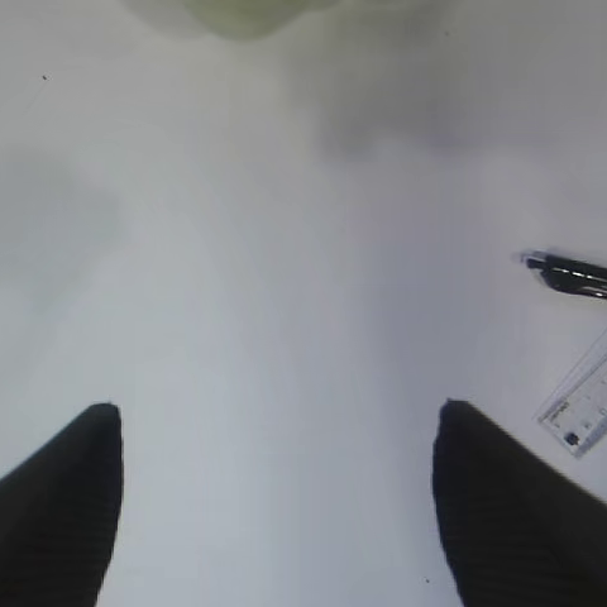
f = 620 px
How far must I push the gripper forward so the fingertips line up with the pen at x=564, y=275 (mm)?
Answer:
~180 millimeters.
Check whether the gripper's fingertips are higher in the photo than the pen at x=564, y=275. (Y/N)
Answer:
N.
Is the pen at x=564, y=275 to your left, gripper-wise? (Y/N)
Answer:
N.
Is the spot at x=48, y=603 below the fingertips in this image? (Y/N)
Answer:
Y.
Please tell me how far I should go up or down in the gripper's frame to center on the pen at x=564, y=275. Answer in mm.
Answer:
31 millimeters down.
